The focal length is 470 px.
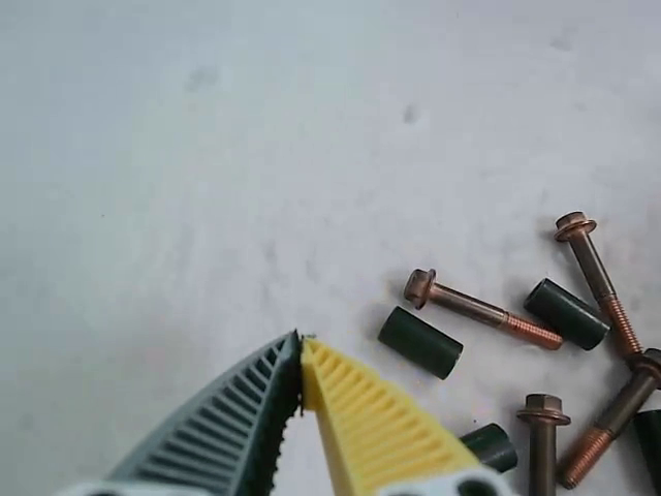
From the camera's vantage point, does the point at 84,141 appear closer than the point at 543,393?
No

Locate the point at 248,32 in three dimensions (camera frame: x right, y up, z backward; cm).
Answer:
(-5.9, 15.5, -33.2)

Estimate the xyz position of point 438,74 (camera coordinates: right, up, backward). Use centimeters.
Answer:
(6.9, 11.4, -30.3)

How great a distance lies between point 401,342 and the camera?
0.678 ft

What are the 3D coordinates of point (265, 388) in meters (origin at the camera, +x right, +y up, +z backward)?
(-0.015, -0.030, -0.102)

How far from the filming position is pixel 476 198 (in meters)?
0.25

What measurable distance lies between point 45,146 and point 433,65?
0.25 m

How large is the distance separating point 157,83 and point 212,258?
0.478 ft

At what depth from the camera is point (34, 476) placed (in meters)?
0.19

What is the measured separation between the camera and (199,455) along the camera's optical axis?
0.09m

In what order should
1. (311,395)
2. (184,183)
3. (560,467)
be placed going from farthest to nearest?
(184,183) → (560,467) → (311,395)

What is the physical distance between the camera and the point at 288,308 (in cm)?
22.2

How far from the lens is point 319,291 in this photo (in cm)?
22.5

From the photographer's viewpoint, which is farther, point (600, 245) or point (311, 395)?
point (600, 245)

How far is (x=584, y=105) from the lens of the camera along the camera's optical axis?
0.935ft

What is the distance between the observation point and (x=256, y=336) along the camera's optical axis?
21.7 centimetres

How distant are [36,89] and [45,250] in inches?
5.02

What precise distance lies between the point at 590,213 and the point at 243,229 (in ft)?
0.60

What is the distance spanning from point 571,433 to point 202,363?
0.16m

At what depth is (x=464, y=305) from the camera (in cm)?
21.6

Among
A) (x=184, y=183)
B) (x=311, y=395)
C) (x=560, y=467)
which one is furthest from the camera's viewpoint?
(x=184, y=183)

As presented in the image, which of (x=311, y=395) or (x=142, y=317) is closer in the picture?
(x=311, y=395)

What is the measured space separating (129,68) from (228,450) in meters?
0.30
